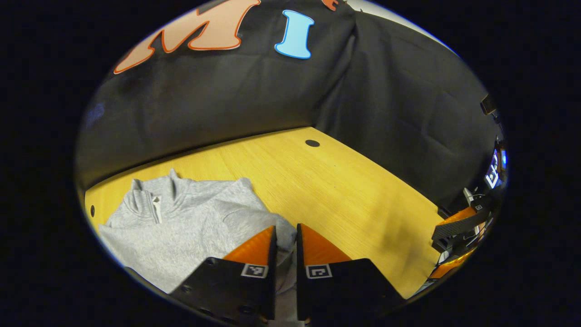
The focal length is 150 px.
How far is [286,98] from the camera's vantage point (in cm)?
39.2

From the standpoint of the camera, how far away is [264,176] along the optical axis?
314 millimetres

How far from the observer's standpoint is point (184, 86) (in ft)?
0.69

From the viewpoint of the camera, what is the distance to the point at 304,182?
31.6cm

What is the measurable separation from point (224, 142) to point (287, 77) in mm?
284

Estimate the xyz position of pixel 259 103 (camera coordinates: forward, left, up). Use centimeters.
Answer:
(35.6, 8.4, 19.4)

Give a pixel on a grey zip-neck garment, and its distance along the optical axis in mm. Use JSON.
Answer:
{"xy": [181, 218], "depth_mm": 158}

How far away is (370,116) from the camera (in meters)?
0.49

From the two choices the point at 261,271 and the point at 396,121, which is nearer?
the point at 261,271

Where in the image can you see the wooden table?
(345, 181)

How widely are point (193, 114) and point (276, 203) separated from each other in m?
0.30

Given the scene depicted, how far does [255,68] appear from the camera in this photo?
0.873ft

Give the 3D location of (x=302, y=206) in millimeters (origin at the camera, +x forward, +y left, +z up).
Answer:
(263, -23, -87)

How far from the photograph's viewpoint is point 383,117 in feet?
1.51

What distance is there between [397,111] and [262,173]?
555 millimetres

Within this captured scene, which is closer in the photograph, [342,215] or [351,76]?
[342,215]

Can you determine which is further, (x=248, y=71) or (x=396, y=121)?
(x=396, y=121)

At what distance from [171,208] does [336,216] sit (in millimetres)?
293

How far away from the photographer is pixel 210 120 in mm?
308
